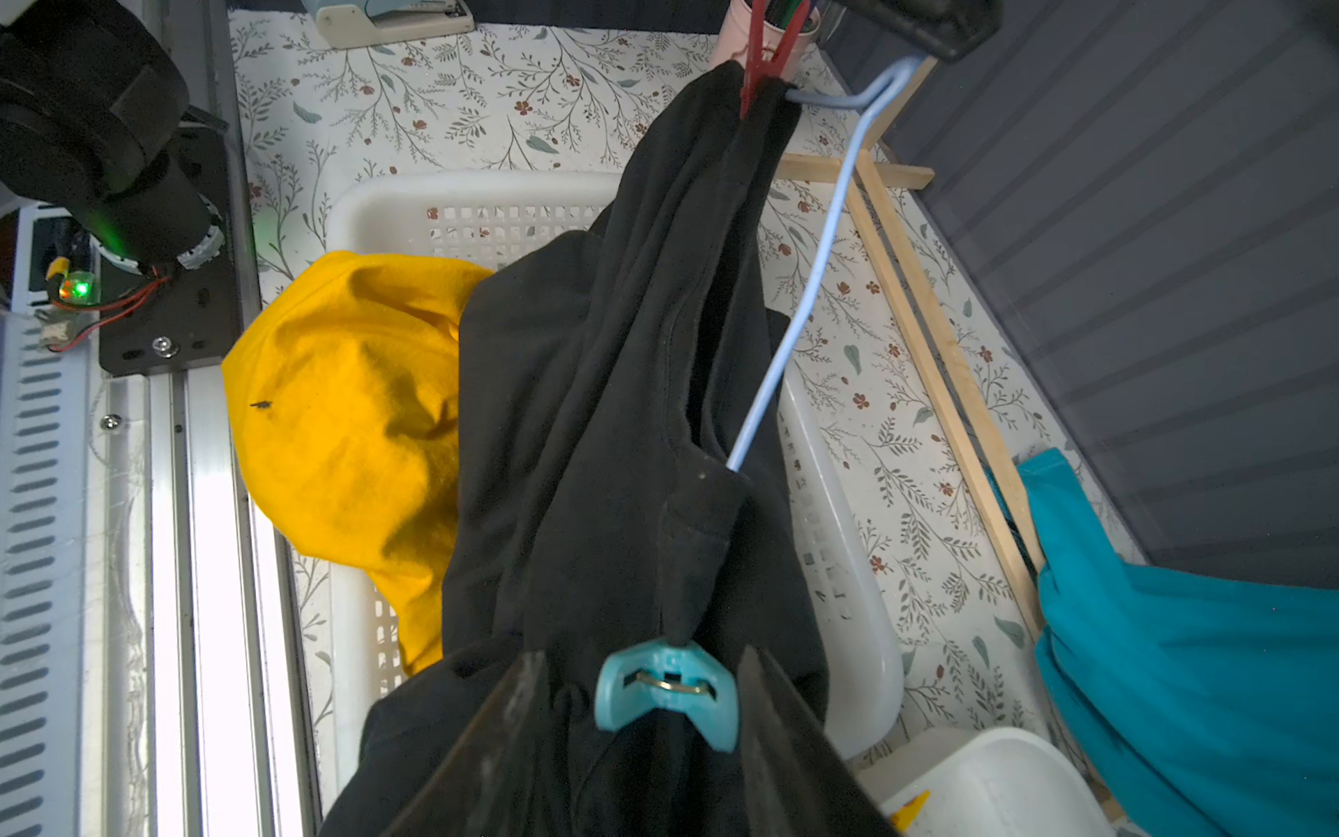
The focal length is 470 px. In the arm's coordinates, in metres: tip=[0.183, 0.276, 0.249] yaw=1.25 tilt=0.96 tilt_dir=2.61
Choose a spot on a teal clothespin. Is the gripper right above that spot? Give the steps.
Teal clothespin: at (663, 684)
Where the gripper would land: (621, 675)
Error right in the picture: about 0.011 m
Error up in the picture: about -0.003 m
Picture right, in the arm's axes = (cos(yaw), sin(yaw)) = (cos(1.25), sin(1.25)) = (0.315, 0.949)
Picture up, in the arm's axes = (-sin(yaw), cos(yaw)) = (-0.949, 0.315)
Move = error right * picture right + error up * picture up = 0.011 * (0.315, 0.949) + (-0.003) * (-0.949, 0.315) = (0.006, 0.009) m
Target = tip + move = (0.183, 0.276) + (0.006, 0.009) = (0.189, 0.285) m
Length of the move = sqrt(0.006^2 + 0.009^2) = 0.011 m
Lined up (within 0.02 m)? 0.011 < 0.02, so yes
